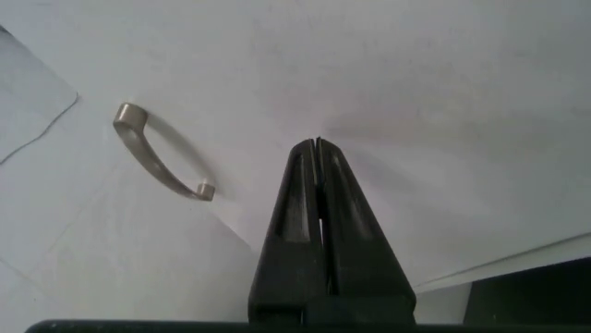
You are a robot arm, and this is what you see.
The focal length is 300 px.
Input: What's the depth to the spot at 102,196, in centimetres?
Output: Approximately 99.0 cm.
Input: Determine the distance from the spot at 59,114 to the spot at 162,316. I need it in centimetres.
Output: Around 94.6 cm, point to point.
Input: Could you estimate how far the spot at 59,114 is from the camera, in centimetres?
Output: Its depth is about 120.2 cm.
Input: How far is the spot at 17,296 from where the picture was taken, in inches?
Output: Maybe 34.4 in.
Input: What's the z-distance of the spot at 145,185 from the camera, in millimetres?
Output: Roughly 989 mm.
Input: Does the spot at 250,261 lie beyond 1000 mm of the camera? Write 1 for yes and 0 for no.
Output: 0
